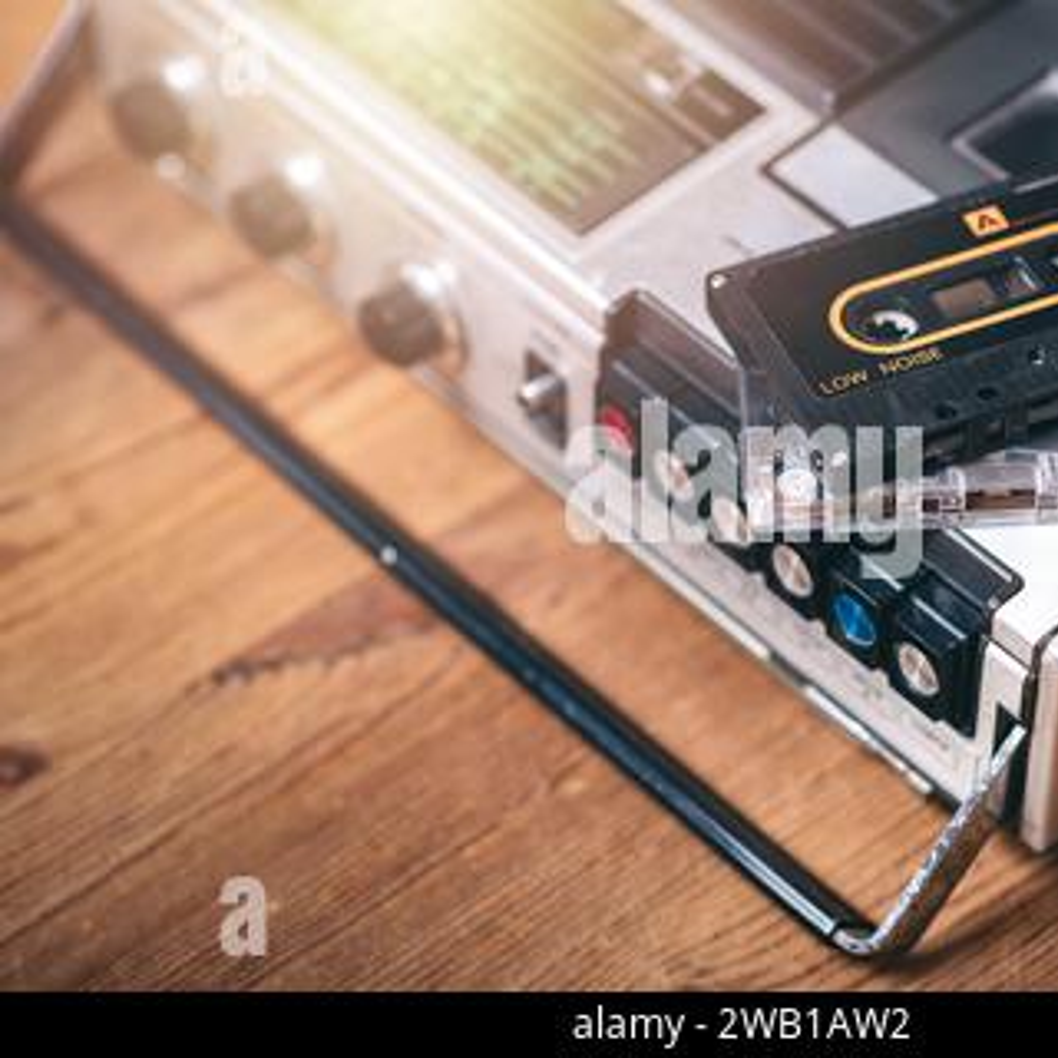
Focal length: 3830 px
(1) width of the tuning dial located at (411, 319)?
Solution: 20 mm
